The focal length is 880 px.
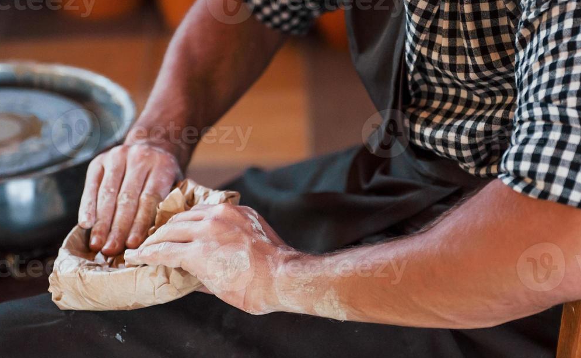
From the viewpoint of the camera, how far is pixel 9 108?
130 centimetres

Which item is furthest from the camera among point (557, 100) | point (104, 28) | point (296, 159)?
point (104, 28)

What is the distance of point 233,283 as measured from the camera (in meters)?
0.80

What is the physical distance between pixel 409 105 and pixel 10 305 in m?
0.47

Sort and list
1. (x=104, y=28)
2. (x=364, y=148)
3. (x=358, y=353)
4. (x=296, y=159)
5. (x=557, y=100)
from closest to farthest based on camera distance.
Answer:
(x=557, y=100) → (x=358, y=353) → (x=364, y=148) → (x=296, y=159) → (x=104, y=28)

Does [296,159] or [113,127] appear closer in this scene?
[113,127]

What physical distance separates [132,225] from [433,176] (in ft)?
1.09

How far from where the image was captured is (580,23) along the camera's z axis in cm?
67

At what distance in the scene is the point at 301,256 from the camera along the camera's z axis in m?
0.81

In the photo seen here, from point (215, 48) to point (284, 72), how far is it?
5.19 ft

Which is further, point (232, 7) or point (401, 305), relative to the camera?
point (232, 7)

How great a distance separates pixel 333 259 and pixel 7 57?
2.29 metres

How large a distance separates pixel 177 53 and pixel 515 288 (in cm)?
66

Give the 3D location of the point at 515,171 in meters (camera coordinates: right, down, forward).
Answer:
(0.18, -0.01, 0.69)

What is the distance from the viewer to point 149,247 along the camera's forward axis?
840 mm

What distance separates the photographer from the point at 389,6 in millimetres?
1011

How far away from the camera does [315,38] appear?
2.98 metres

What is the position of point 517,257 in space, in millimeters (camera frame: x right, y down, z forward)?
(179, 62, 697)

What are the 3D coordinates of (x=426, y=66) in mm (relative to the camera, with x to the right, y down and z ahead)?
(143, -118, 929)

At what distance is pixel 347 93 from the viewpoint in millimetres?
2627

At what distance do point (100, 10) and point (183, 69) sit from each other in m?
2.09

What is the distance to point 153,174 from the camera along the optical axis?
1016 millimetres
